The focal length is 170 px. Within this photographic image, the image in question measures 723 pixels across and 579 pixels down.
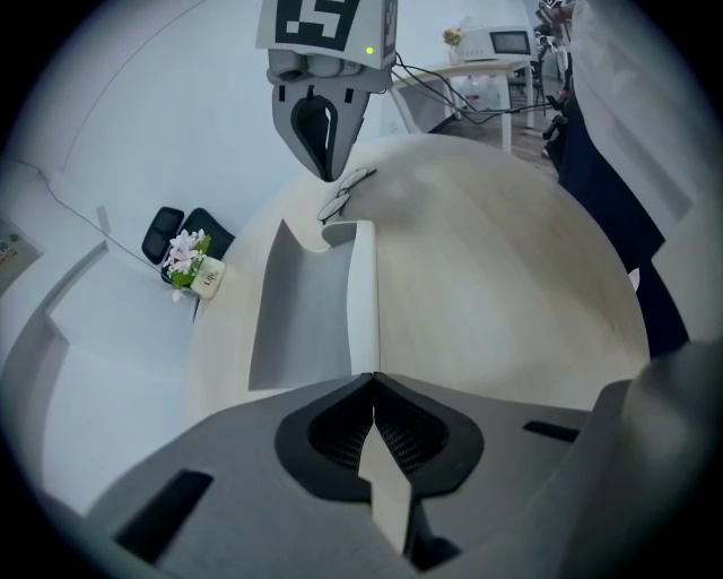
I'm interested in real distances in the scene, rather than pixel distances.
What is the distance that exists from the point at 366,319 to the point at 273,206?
49.1 centimetres

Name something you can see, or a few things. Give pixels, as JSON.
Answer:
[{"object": "glasses", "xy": [346, 192]}]

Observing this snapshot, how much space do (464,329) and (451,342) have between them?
0.012m

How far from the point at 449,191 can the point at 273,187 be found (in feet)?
4.204

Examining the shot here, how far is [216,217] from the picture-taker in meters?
0.871

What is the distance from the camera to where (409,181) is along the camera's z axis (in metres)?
0.192

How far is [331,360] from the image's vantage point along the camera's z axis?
0.482ft

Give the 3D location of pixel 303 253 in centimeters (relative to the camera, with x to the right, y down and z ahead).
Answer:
(-7.5, -4.3, 19.7)

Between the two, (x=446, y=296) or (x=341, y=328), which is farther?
(x=341, y=328)

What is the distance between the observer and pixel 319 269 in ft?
0.626

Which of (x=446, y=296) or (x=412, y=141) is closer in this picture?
(x=446, y=296)

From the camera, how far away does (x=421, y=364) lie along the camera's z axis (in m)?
0.106

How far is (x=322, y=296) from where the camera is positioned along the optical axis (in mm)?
173

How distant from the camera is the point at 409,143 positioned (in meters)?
0.242

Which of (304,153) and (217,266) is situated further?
(217,266)

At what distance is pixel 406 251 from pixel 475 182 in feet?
0.364

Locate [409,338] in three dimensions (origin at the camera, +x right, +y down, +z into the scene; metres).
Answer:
(0.031, 0.035, 0.118)

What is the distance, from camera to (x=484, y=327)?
3.80 inches
